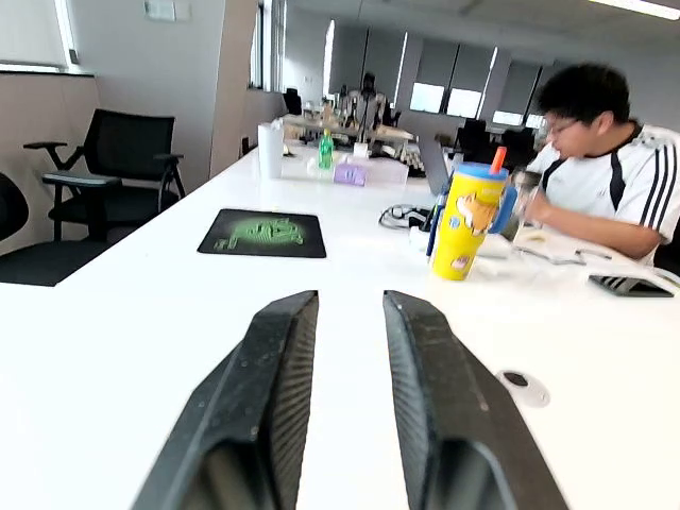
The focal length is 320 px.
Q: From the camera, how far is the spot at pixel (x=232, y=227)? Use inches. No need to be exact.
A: roughly 26 in
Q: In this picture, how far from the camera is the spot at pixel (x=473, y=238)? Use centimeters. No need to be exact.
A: roughly 54 cm
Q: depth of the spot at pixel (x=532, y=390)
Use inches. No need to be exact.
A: roughly 15 in
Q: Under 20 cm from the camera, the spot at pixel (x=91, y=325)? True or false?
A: false
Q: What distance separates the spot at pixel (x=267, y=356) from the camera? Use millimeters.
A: roughly 62 mm
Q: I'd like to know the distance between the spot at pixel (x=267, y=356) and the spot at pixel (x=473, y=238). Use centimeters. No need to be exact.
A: roughly 54 cm
